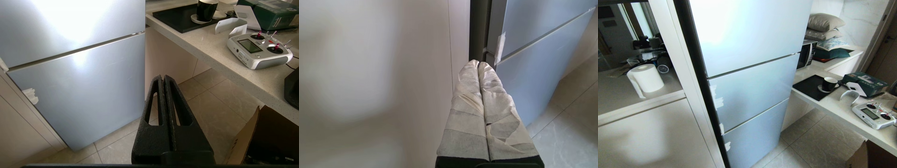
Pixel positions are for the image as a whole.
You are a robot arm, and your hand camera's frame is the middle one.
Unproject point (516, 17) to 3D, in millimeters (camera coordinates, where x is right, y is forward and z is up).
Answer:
(169, 479, 168)

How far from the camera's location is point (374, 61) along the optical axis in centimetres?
41.3

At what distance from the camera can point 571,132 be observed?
4.146 ft

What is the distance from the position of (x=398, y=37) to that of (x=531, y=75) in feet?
1.913

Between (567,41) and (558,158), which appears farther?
(558,158)

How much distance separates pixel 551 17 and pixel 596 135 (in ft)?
3.512

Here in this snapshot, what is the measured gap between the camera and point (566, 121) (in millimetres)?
1318

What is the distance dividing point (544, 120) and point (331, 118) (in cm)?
128.9

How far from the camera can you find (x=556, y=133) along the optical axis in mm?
1266

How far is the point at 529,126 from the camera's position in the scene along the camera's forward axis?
50.46 inches

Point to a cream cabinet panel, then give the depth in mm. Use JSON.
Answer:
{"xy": [358, 74], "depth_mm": 411}

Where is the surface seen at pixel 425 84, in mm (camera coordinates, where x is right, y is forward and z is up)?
(-64, 560, -1)

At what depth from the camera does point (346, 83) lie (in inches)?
16.15

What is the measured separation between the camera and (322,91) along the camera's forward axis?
0.390 metres

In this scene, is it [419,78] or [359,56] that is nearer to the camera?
[359,56]

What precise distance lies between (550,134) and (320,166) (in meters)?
1.244

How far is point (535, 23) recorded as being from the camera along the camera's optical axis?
55.5 cm
